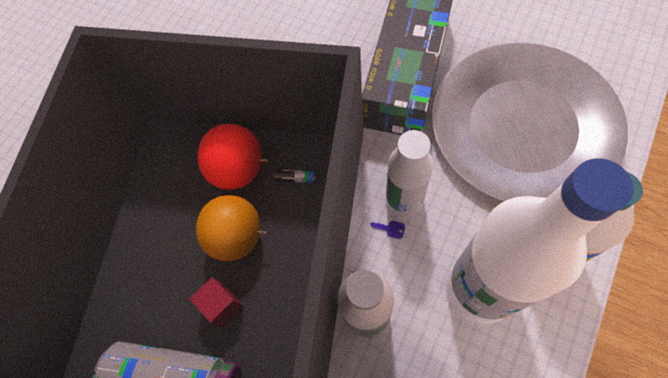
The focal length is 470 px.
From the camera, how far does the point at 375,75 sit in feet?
1.84

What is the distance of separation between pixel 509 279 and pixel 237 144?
32.4 centimetres

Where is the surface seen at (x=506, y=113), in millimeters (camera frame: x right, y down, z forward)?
(220, -96, 599)

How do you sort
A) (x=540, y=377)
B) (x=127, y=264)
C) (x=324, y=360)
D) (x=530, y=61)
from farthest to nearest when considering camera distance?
(x=530, y=61)
(x=127, y=264)
(x=540, y=377)
(x=324, y=360)

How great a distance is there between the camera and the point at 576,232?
0.28 meters

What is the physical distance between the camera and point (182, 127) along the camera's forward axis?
2.066 feet

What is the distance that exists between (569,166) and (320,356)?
1.226 ft

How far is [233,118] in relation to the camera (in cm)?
60.3

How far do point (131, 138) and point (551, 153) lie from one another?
1.721 ft

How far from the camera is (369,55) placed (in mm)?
655

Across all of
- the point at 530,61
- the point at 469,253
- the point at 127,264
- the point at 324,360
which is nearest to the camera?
the point at 469,253

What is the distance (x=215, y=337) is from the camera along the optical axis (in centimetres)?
52.2

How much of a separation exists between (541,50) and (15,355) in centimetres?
68.9

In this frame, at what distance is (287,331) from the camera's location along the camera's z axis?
20.41 inches

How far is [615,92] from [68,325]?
715mm

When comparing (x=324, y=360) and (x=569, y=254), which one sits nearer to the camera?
(x=569, y=254)

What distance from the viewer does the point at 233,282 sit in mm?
544

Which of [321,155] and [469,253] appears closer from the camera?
[469,253]

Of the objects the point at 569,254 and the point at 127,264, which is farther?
the point at 127,264

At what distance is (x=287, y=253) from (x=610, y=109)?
431 millimetres

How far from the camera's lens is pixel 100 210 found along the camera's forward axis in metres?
0.55

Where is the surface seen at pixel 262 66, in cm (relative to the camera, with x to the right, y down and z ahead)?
(-7.4, -12.7, 48.8)

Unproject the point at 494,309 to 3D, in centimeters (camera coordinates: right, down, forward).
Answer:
(14.4, 10.8, 42.2)
